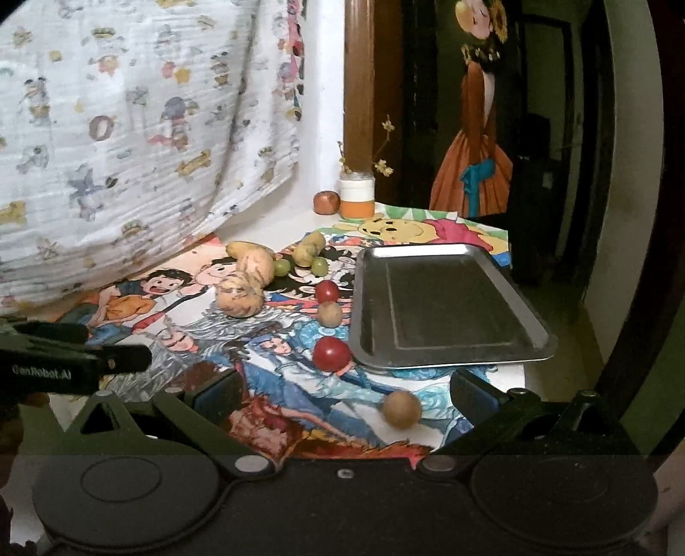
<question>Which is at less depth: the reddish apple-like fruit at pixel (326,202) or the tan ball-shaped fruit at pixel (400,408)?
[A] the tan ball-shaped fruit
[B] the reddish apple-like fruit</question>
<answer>[A] the tan ball-shaped fruit</answer>
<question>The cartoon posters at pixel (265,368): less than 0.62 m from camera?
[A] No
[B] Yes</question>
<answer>[B] Yes</answer>
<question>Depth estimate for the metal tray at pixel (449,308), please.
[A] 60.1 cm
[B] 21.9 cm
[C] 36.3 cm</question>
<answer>[C] 36.3 cm</answer>
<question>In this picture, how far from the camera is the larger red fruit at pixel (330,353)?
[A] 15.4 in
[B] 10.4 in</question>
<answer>[B] 10.4 in</answer>
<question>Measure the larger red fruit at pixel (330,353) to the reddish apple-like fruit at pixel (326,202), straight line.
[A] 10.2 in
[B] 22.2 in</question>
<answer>[B] 22.2 in</answer>
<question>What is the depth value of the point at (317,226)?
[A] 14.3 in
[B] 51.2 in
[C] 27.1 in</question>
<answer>[C] 27.1 in</answer>
